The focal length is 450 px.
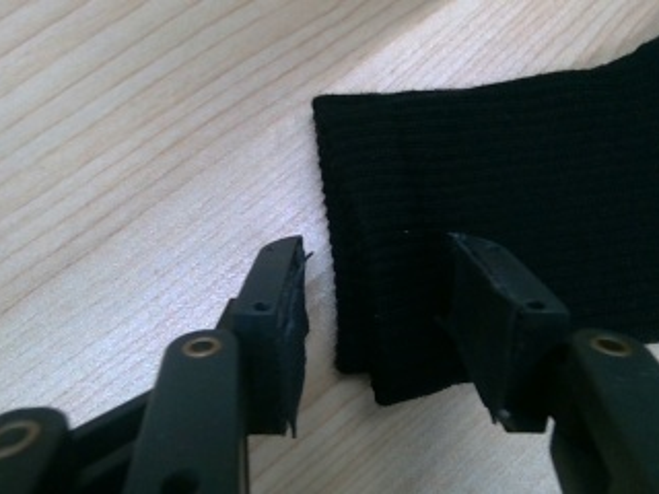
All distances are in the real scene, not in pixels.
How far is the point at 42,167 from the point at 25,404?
6.2 centimetres

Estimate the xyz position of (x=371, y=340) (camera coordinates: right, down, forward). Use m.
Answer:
(0.009, 0.021, 0.099)

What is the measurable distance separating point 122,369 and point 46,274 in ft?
0.106

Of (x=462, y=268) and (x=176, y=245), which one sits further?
(x=176, y=245)

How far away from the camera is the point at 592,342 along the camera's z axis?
0.066 m

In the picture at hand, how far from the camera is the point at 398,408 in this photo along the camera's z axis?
0.112m

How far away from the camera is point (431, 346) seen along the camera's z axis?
0.094m

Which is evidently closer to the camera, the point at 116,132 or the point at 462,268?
the point at 462,268

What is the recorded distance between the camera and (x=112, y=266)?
0.117 metres

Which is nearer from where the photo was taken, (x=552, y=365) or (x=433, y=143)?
(x=552, y=365)

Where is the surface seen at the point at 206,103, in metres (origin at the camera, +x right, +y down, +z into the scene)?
(-0.035, -0.041, 0.127)

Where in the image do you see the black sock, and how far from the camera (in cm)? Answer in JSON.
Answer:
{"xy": [557, 194], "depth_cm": 12.2}

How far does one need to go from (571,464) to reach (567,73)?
111 millimetres

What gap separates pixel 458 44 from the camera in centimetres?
13.3

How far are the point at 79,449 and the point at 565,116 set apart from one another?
0.450 feet

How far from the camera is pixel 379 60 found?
0.131 meters

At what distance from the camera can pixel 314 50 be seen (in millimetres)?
131

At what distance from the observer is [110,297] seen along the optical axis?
4.55 inches
